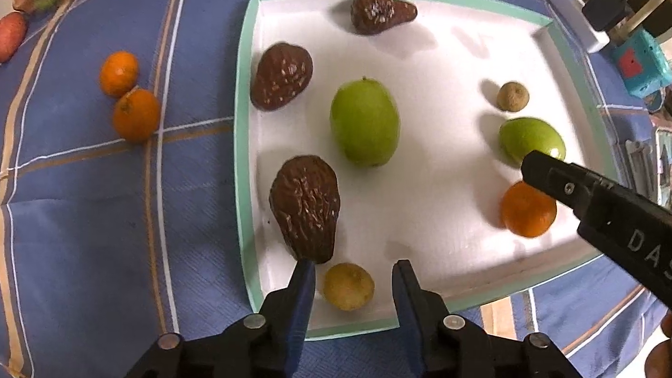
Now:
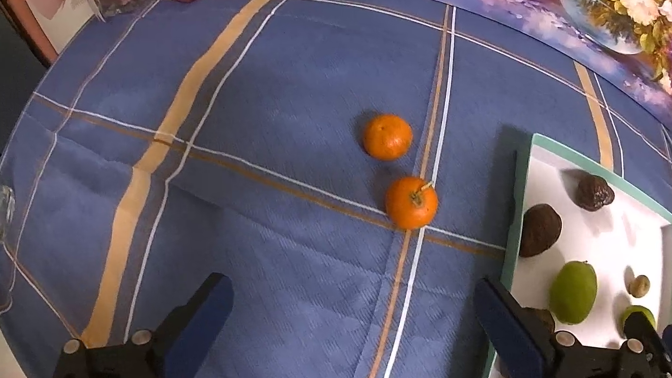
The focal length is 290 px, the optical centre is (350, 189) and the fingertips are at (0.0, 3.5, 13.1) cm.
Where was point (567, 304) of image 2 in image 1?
[347, 141]
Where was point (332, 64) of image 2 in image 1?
[89, 42]
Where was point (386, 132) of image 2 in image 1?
[108, 70]
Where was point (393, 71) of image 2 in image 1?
[133, 19]
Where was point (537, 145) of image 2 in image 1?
out of view
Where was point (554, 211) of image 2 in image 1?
[291, 45]
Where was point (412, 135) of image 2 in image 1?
[133, 59]
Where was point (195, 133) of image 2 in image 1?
[17, 157]
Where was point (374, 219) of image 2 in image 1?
[120, 148]
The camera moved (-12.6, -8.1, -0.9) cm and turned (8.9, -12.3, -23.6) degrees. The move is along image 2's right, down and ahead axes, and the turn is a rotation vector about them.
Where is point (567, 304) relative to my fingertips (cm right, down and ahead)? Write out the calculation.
Match in image 1: (347, 141)
Lens distortion: too large to triangulate
Depth by eye ≈ 15.8 cm
Right of the camera ≈ 16.1 cm
Down from the camera ≈ 8.5 cm
Offset = (right, down, depth) - fingertips = (16.1, 8.5, 15.8) - (0.0, 3.5, 13.1) = (16.1, 5.0, 2.7) cm
Between the fingers? no
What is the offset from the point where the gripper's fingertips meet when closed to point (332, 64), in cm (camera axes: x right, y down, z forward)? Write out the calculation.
Match in image 1: (89, 42)
Lens distortion: too large to triangulate
Depth by eye ≈ 25.4 cm
Right of the camera ≈ -1.6 cm
Down from the camera ≈ -11.8 cm
Offset = (right, down, depth) - fingertips = (-1.6, -11.8, 25.4) - (0.0, 3.5, 13.1) = (-1.6, -15.3, 12.3) cm
Between the fingers? no
